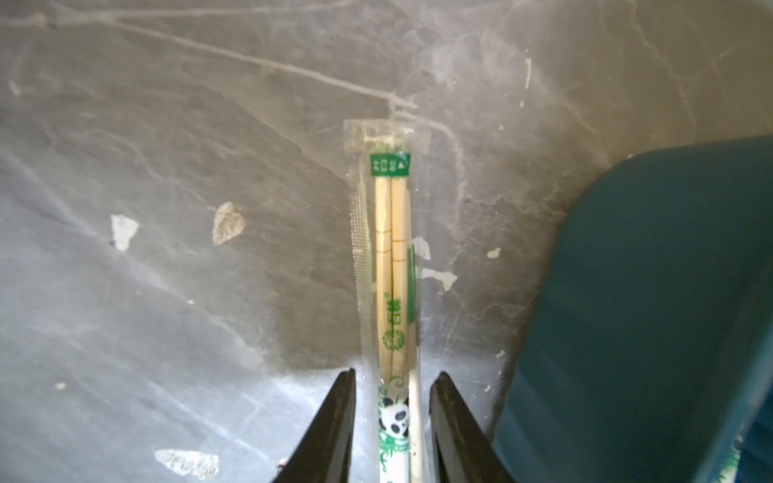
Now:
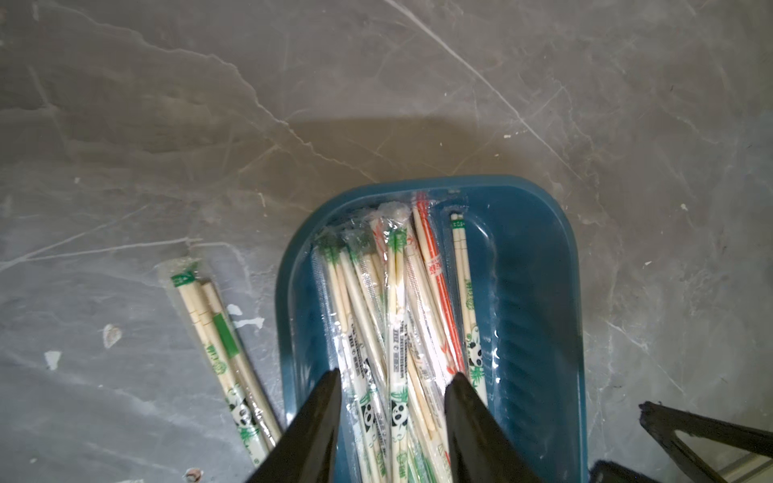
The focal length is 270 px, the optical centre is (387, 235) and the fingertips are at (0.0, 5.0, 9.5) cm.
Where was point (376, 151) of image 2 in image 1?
[714, 60]
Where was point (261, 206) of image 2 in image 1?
[522, 85]
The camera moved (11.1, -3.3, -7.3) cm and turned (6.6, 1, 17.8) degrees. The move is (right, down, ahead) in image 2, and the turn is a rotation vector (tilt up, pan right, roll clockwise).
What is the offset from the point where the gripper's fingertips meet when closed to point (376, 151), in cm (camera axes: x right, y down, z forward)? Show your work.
Match in image 1: (714, 60)
Lens distortion: small
With the camera's turn undone = (714, 60) rotated by (-6.6, -1, -17.8) degrees = (620, 24)
Shift in x = 620 − 376 = 244 px
Pixels from centre = 620 − 387 = 233 px
Depth = (focal length × move right − pixels from centre × move ahead) ÷ shift = (270 × 11.1 − 233 × (-7.3)) ÷ 244 = (2997 − (-1700.9)) ÷ 244 = 4697.9 ÷ 244 = 19.3 cm
Right of the camera ≈ -0.8 cm
Down from the camera ≈ -5.6 cm
Offset = (right, down, depth) − fingertips = (-0.8, -5.6, 19.3) − (0.0, 5.0, 9.5) = (-0.8, -10.6, 9.8) cm
Would the fingertips close on that exact spot? no
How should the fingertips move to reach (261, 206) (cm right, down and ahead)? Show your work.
Match in image 1: (522, 85)
Lens distortion: small
With the camera's turn undone = (522, 85) rotated by (-6.6, -1, -17.8) degrees = (464, 94)
Shift in x = 464 − 261 = 203 px
Pixels from centre = 464 − 387 = 77 px
Depth = (focal length × move right − pixels from centre × move ahead) ÷ shift = (270 × 11.1 − 77 × (-7.3)) ÷ 203 = (2997 − (-562.1)) ÷ 203 = 3559.1 ÷ 203 = 17.5 cm
Right of the camera ≈ -8.2 cm
Down from the camera ≈ -1.7 cm
Offset = (right, down, depth) − fingertips = (-8.2, -1.7, 17.5) − (0.0, 5.0, 9.5) = (-8.2, -6.7, 8.0) cm
Would the fingertips close on that exact spot? no
